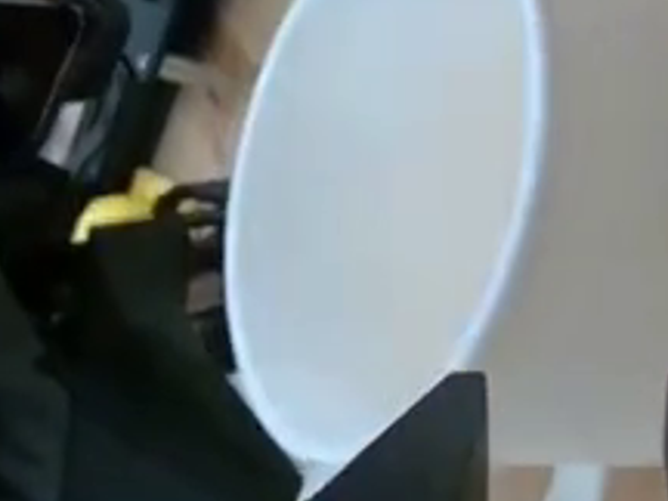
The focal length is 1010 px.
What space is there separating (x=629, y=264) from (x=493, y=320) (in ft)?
0.07

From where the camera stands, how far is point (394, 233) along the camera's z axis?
17.9 centimetres

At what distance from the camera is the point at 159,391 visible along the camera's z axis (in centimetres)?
20.4

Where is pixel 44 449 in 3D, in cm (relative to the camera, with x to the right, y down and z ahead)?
(-5.1, 3.6, 19.0)

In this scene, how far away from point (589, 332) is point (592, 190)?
0.065 ft

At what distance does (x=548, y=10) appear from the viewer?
124mm

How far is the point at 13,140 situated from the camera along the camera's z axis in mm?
212

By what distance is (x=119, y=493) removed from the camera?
7.39 inches

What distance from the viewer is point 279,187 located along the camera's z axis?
184 millimetres

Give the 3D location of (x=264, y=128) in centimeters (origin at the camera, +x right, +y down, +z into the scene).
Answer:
(-1.2, -2.2, 18.5)

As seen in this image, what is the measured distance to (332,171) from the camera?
0.18m

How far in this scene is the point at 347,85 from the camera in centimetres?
18.0

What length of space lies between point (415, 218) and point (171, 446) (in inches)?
2.41

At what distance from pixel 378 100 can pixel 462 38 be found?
2.0 centimetres

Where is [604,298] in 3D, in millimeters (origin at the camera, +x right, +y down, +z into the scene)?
(36, 6, 129)

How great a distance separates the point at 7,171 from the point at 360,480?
0.15 metres

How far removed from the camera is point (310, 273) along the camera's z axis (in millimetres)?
179

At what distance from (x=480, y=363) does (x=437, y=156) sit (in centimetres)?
6.1
